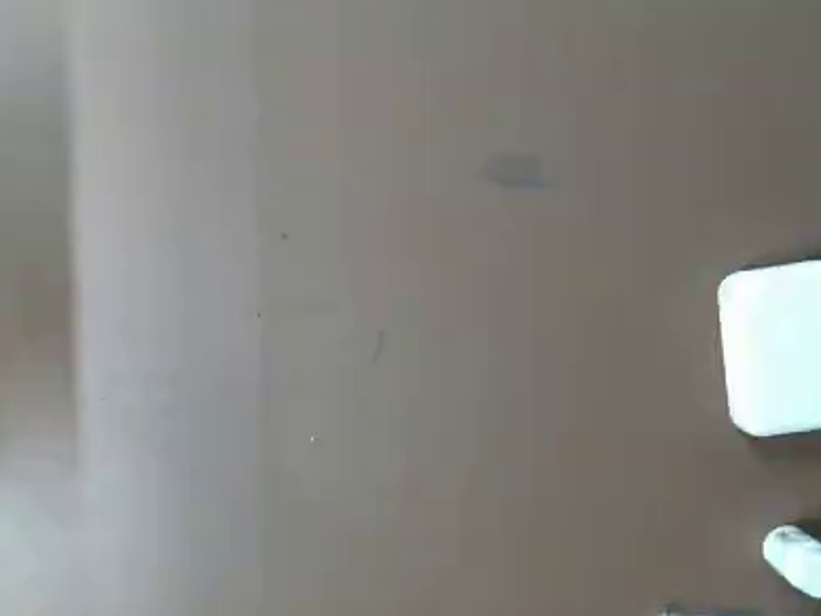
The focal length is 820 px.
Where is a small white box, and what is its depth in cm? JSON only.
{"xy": [783, 314], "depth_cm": 51.4}
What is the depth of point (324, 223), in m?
0.554
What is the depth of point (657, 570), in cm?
57.8
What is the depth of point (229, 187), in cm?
55.4
